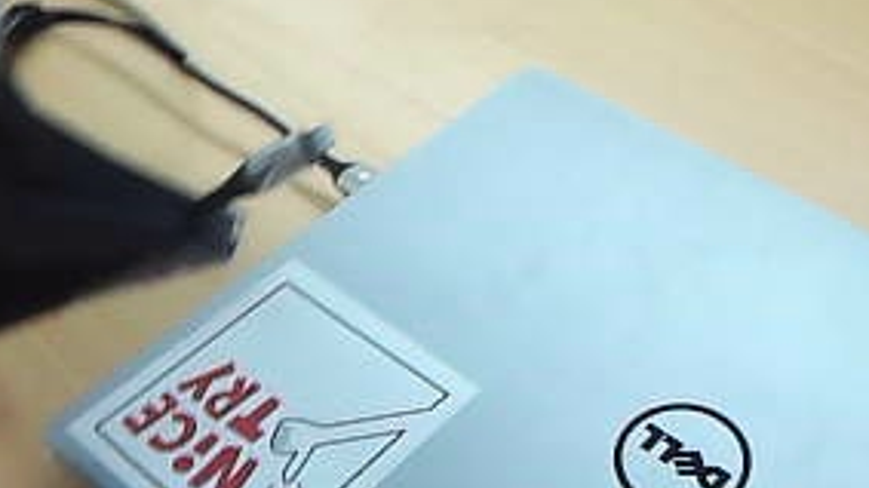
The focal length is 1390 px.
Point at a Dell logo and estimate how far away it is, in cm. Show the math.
Pixel: (683, 461)
Opposite edges: (615, 460), (750, 460)
Apparent size = 750 - 615 = 135 px
Real size ~ 4.0 cm
Distance = focal length * real size / apparent size = 1390 * 4.0 / 135 = 41.2 cm
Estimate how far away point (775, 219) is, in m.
0.48
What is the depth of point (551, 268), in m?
0.47
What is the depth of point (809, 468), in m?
0.41
